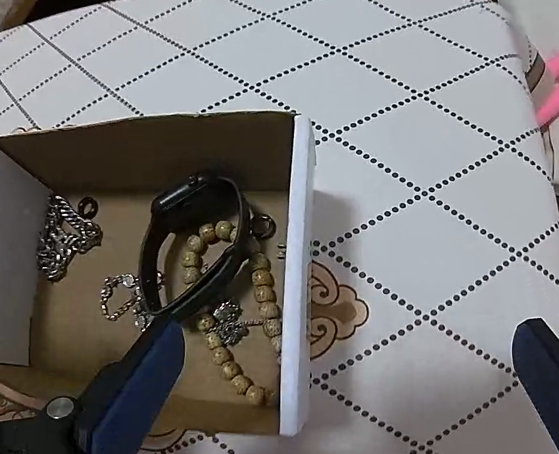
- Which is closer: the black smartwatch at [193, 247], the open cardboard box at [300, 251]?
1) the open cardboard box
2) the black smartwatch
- 1) the open cardboard box
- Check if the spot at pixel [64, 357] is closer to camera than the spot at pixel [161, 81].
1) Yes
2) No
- 1) Yes
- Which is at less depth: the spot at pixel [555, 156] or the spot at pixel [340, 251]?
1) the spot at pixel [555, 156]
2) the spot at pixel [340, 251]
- 2) the spot at pixel [340, 251]
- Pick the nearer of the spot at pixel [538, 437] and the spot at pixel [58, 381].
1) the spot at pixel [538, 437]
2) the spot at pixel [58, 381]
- 1) the spot at pixel [538, 437]
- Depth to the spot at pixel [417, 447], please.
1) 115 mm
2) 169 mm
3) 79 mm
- 2) 169 mm
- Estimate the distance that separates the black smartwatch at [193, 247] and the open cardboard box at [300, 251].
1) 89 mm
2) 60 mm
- 1) 89 mm
